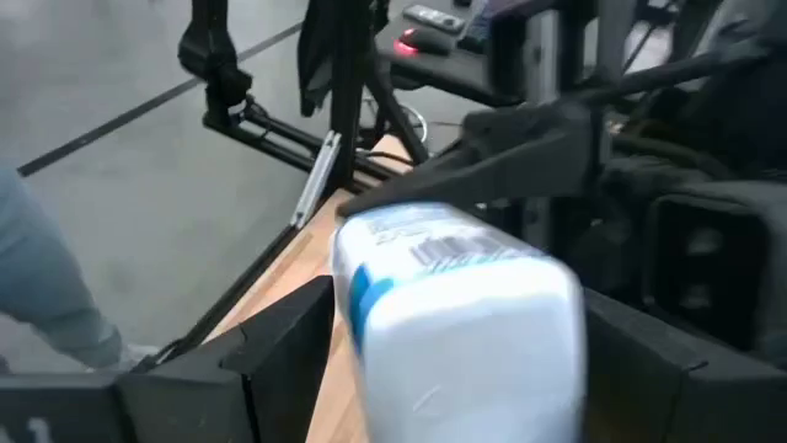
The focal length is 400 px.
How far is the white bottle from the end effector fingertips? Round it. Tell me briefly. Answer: The straight-line distance between the gripper tips and the white bottle is 4 cm.
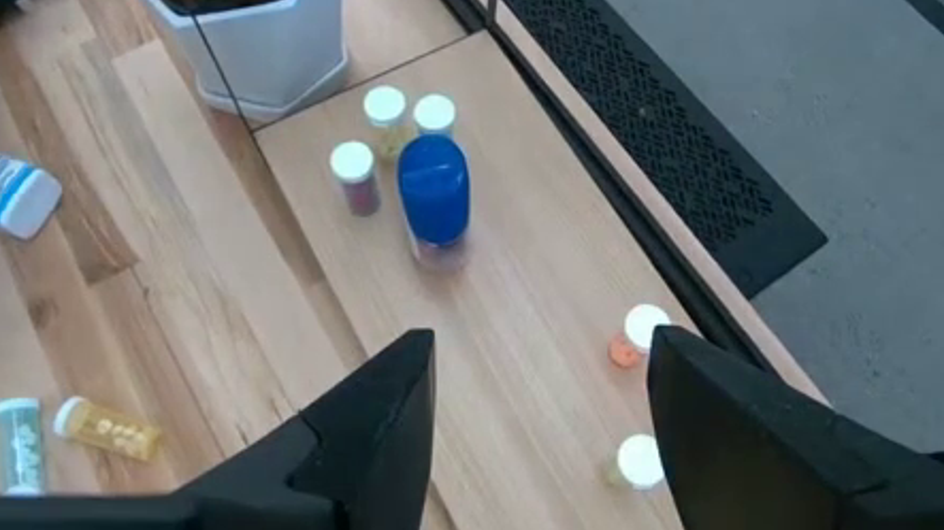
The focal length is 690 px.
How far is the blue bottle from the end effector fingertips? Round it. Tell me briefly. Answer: The straight-line distance between the gripper tips and the blue bottle is 29 cm.
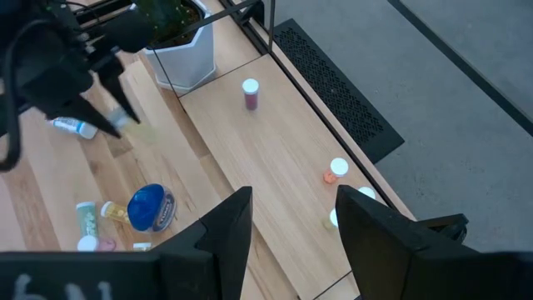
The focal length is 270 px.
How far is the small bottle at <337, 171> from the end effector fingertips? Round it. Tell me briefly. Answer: The straight-line distance between the gripper tips and the small bottle at <337, 171> is 30 cm.
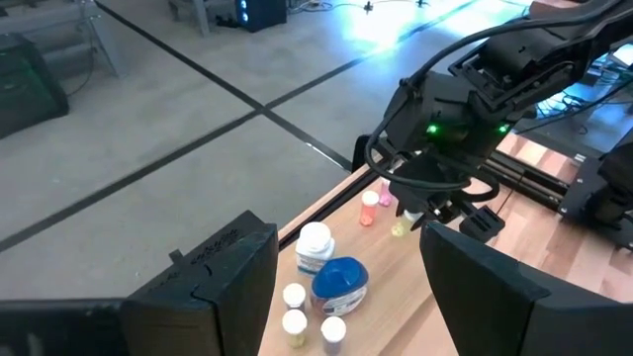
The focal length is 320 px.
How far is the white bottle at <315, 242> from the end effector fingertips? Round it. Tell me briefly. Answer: The straight-line distance between the gripper tips and the white bottle at <315, 242> is 31 cm.
